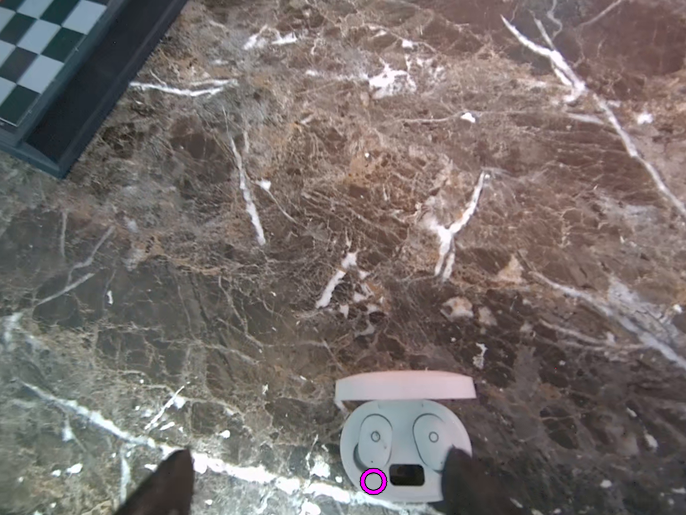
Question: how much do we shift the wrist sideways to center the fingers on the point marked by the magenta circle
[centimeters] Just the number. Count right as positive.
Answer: 2.9

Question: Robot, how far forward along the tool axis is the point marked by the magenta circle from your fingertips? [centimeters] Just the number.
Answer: 3.9

